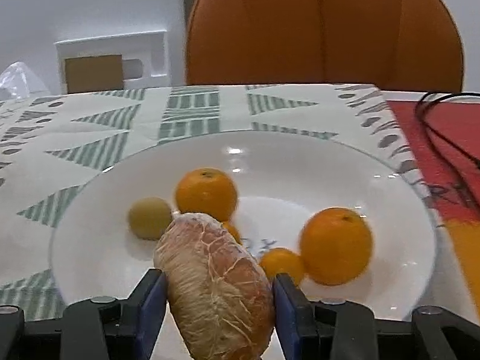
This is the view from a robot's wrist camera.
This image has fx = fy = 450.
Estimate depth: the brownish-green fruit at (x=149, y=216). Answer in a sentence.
The distance between the lens and the brownish-green fruit at (x=149, y=216) is 0.268 m.
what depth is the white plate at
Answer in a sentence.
The white plate is at a depth of 0.299 m.
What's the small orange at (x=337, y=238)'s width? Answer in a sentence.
The real-world width of the small orange at (x=337, y=238) is close to 0.038 m.
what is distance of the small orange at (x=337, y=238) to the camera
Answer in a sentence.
The camera sees the small orange at (x=337, y=238) at a depth of 0.220 m.
